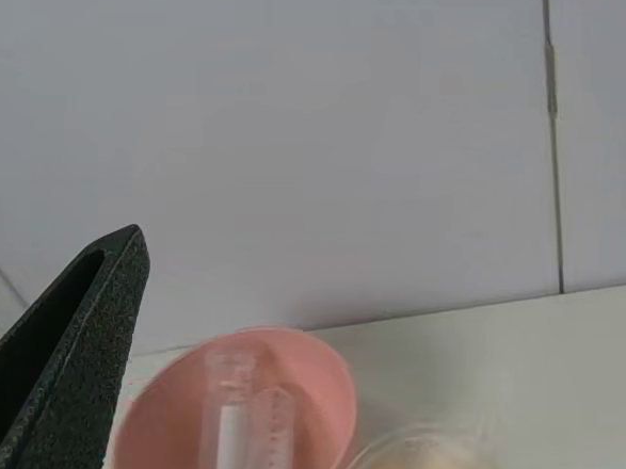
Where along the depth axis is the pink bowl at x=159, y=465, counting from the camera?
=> 17.0 inches
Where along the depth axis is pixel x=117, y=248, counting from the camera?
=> 4.5 inches
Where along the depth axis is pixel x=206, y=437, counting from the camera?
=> 18.2 inches
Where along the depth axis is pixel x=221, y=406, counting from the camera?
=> 18.3 inches
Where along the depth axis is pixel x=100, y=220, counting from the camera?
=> 19.3 inches
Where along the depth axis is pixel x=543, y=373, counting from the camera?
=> 18.0 inches
